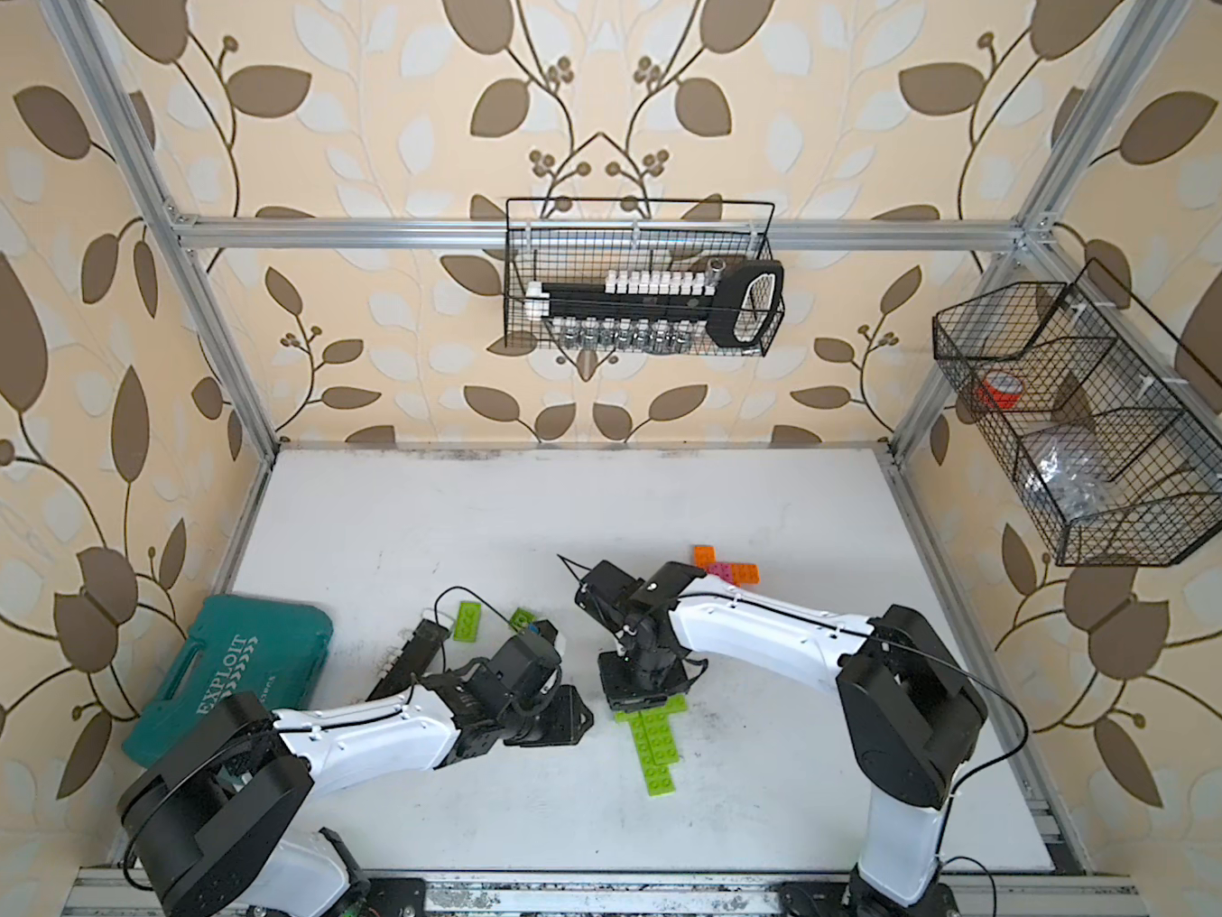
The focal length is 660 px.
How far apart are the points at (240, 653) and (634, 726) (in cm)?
54.7
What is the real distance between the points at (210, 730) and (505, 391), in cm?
81.3
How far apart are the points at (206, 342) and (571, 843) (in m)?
0.923
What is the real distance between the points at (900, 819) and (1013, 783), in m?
0.429
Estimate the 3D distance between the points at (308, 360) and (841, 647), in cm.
94.5
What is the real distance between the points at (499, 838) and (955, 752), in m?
0.529
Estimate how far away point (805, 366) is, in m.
1.126
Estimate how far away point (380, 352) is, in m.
1.108
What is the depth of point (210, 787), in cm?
47.7
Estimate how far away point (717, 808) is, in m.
0.833
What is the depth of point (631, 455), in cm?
122.3
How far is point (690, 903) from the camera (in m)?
0.767
